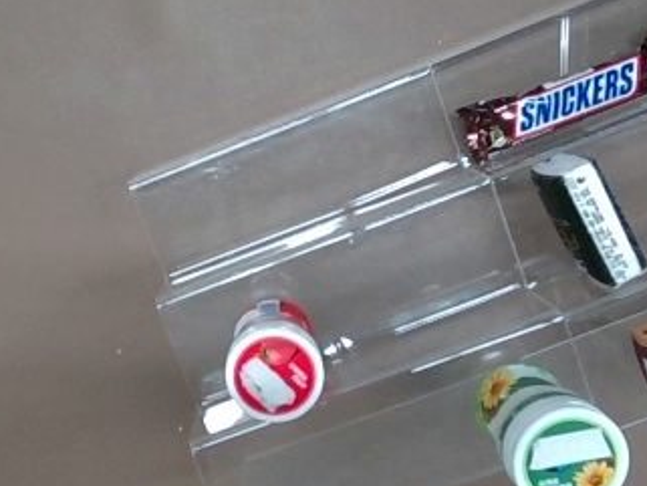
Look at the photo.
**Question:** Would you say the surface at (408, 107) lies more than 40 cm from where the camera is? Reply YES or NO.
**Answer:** YES.

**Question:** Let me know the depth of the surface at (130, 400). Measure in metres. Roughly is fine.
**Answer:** The camera is separated from the surface at (130, 400) by 0.59 m.

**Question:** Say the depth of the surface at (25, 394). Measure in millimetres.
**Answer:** The range from the camera to the surface at (25, 394) is 586 mm.

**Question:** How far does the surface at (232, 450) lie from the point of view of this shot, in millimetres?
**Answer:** The distance between the lens and the surface at (232, 450) is 566 mm.

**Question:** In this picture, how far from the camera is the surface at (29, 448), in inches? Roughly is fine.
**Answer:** The camera sees the surface at (29, 448) at a depth of 23 in.

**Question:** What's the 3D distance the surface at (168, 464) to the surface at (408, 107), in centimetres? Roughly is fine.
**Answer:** In the real scene, the surface at (168, 464) and the surface at (408, 107) are separated by 32 cm, point to point.

